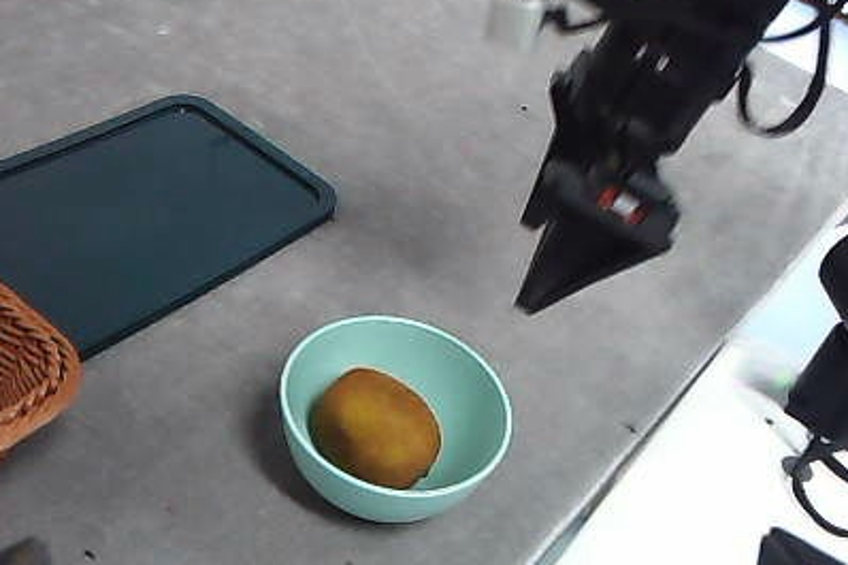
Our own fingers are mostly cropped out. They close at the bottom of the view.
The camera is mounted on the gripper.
1. What is the projected distance from the fingertips to the bowl at (x=461, y=389) along the approach direction? In millimeters, please. Roughly is fine.
That'd be 384 millimeters.
2. How far to the side of the end effector does the bowl at (x=461, y=389) lie? In millimeters, please. Roughly is fine.
It comes to 28 millimeters right.
